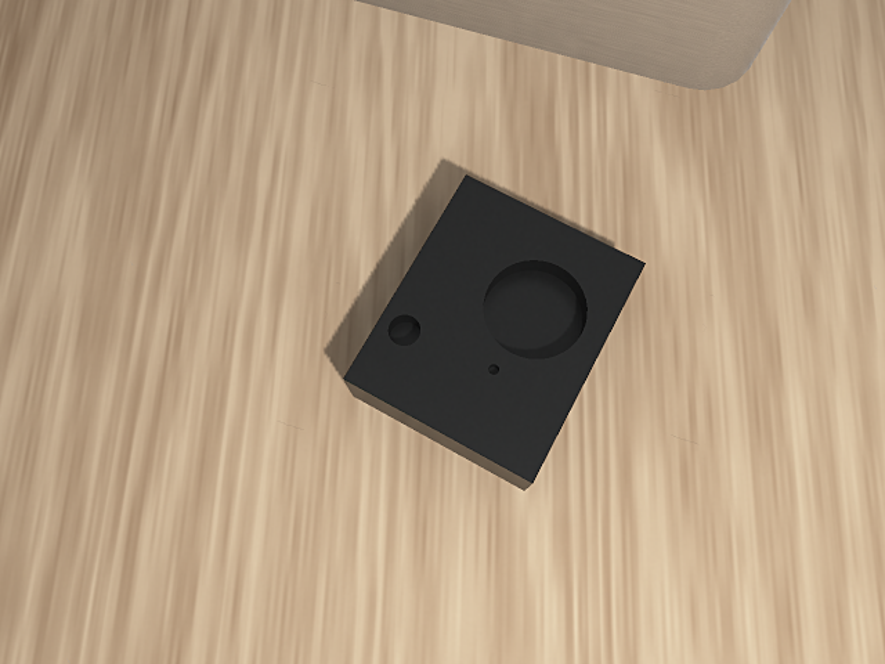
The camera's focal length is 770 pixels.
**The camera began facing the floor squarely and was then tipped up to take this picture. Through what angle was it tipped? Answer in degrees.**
16

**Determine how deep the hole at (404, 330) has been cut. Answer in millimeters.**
11

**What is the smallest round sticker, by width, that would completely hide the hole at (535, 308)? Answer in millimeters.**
46

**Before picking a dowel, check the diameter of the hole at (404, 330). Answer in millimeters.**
14

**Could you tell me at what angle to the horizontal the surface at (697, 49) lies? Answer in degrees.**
90

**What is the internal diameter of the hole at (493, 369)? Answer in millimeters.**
5

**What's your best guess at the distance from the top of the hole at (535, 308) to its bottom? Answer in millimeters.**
13

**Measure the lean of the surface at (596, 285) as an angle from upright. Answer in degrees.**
90

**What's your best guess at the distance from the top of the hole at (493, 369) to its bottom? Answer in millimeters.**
5

